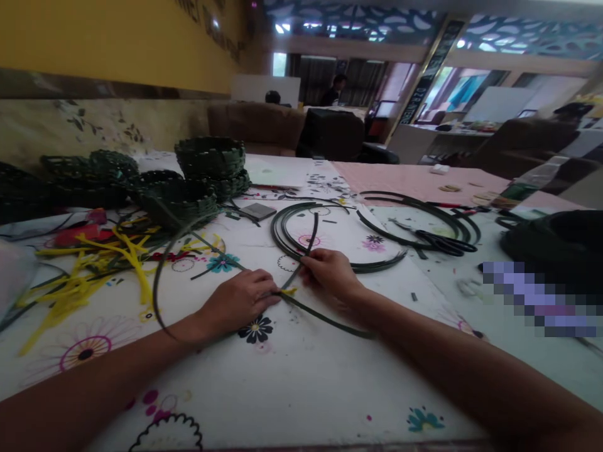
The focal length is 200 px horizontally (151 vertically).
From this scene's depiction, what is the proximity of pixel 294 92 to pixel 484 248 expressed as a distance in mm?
3018

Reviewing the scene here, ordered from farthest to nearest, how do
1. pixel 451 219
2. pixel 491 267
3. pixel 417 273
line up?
pixel 451 219 → pixel 491 267 → pixel 417 273

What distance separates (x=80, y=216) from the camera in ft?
1.316

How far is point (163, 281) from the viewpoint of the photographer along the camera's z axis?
31.5cm

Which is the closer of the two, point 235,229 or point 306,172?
point 235,229

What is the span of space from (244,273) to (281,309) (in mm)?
98

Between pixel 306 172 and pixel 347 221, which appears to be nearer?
pixel 347 221

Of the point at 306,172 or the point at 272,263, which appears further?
the point at 306,172

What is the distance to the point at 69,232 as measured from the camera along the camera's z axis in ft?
1.261

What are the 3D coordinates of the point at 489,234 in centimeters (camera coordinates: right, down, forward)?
(52.0, 3.1, 61.7)

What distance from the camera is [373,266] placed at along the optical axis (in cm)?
42.0

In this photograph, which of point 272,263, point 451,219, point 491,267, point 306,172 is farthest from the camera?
point 306,172

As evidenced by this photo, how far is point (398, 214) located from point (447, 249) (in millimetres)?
215

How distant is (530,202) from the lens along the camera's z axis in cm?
84.3

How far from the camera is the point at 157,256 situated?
1.177 ft

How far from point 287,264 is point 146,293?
0.252m

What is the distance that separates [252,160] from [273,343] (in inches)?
36.73

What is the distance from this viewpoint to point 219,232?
0.460 m

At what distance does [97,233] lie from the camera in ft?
1.280

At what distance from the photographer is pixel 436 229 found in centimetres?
60.3

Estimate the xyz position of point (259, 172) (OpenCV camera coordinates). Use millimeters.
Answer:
(-177, -293, 802)

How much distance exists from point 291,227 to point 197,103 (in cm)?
184.0

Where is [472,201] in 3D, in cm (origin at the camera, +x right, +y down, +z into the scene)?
(63.5, -12.3, 82.9)
